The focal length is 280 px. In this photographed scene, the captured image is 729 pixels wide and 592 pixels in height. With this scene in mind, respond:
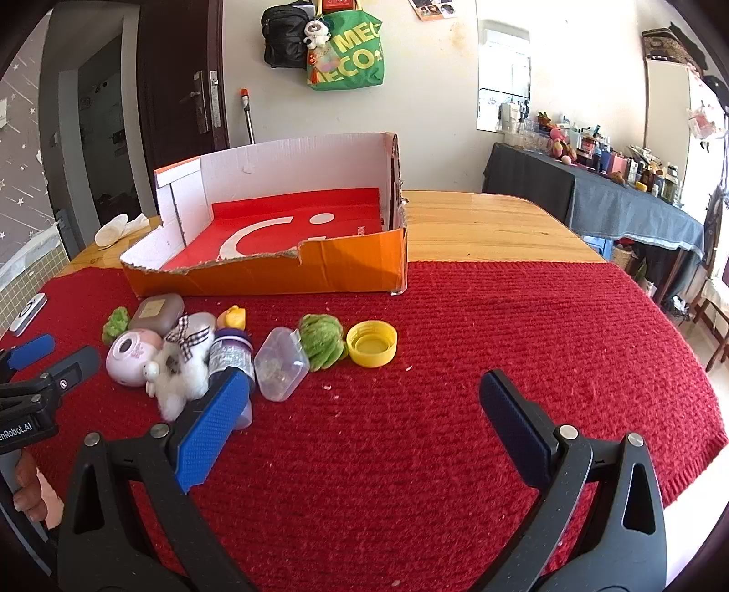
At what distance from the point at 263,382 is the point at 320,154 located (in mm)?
314

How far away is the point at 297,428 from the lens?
13.2cm

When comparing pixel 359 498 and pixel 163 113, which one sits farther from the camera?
pixel 163 113

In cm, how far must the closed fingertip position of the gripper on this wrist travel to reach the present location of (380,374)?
3.5

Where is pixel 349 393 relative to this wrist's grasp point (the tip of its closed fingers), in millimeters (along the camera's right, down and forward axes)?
(-9, 21, 21)

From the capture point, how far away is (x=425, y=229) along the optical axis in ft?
1.123

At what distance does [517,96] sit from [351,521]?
1.610 metres

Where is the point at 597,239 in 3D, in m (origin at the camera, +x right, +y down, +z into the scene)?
(0.822, -0.178, 0.721)

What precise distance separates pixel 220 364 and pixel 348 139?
1.048ft

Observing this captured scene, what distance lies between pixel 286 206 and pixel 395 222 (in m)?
0.196

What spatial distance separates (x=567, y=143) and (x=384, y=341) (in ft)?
4.637

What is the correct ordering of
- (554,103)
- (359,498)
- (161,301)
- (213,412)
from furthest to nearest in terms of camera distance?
1. (554,103)
2. (161,301)
3. (359,498)
4. (213,412)

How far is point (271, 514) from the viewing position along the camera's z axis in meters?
0.092

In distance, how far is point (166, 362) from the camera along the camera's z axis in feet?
0.469

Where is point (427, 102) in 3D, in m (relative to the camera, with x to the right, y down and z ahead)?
(0.304, -0.887, 1.091)

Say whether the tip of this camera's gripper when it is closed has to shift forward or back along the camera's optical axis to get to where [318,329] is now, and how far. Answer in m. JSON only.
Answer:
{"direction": "forward", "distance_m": 0.029}

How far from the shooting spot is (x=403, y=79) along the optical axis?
1.027 meters

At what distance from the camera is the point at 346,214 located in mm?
363

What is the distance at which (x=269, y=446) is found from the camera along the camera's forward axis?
122 mm

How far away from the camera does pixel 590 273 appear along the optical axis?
0.240 meters

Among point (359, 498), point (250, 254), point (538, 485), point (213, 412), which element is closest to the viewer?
point (538, 485)

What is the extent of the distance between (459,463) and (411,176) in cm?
139.1

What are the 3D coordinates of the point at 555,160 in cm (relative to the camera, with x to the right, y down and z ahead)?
(77.5, -52.2, 85.0)

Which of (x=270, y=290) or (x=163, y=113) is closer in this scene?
(x=270, y=290)

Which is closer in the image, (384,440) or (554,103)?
(384,440)

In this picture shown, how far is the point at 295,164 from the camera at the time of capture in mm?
357

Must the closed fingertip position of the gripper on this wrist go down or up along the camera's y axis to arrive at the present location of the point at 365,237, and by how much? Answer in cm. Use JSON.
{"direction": "up", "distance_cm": 7.2}
